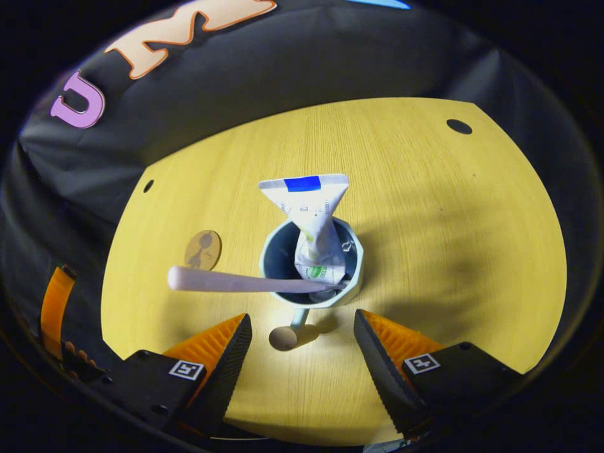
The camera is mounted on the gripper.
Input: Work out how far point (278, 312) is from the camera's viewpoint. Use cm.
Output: Roughly 23.0 cm from the viewpoint.
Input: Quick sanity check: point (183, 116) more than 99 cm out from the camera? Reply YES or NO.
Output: NO
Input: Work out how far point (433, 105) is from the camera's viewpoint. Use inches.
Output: It's 12.1 in away.
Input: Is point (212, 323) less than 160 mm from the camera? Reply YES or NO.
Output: NO
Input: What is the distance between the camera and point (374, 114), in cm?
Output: Estimated at 34.1 cm.
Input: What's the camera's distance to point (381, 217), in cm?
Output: Roughly 24.2 cm from the viewpoint.
